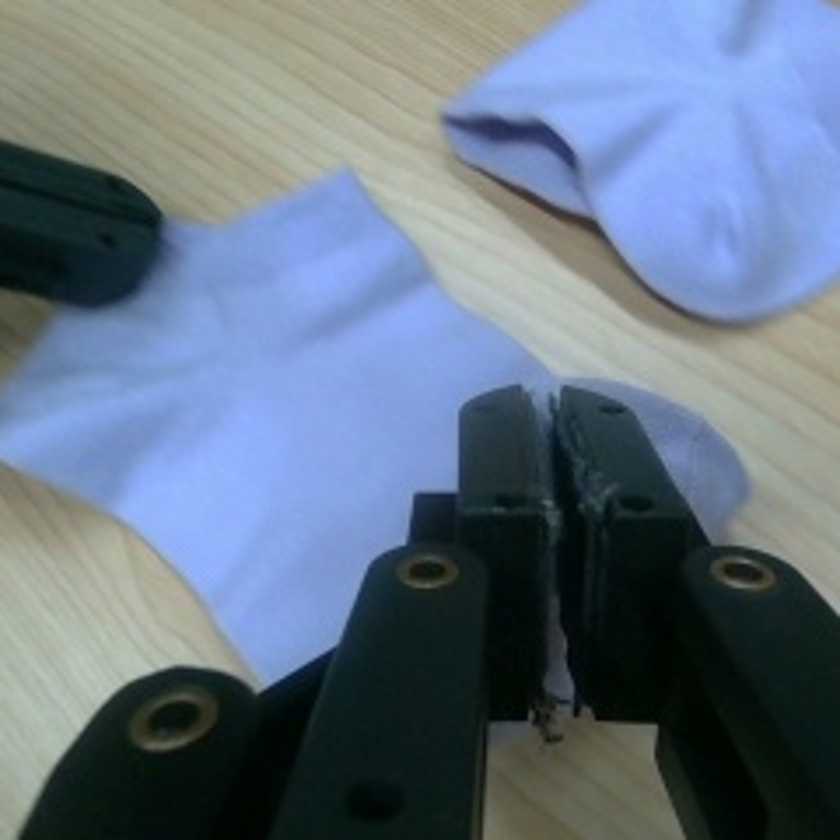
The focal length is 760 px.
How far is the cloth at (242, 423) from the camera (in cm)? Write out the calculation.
Actual span ≈ 8.4 cm
Endpoints: (146, 536), (404, 236)
Span in the image = √((404 - 146)² + (536 - 236)²) = 396 px
Depth = focal length · actual span / span in the image = 760 · 8.4 / 396 = 16.1 cm
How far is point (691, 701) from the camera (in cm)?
7.2
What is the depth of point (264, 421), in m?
0.159
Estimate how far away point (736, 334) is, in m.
0.163
